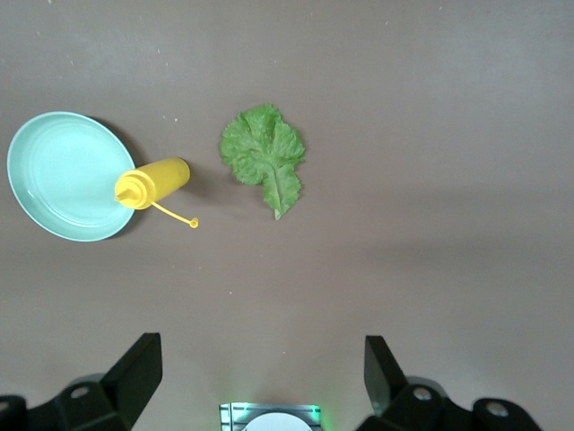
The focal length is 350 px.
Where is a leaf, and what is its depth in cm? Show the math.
Location: (262, 148)
Edges: (234, 120), (299, 188)
Size in pixels = √((299 − 234)² + (188 − 120)²) = 94 px
True size ≈ 13.9 cm
Distance from the camera = focal length × true size ÷ size in pixels = 350 × 13.9 ÷ 94 = 51.8 cm
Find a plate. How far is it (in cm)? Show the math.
Location: (66, 161)
Edges: (70, 112), (70, 239)
Size in pixels = 239 − 112 = 127 px
True size ≈ 19.7 cm
Distance from the camera = focal length × true size ÷ size in pixels = 350 × 19.7 ÷ 127 = 54.3 cm
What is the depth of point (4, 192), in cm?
55.7
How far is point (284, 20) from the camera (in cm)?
47.3
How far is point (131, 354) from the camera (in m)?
0.129
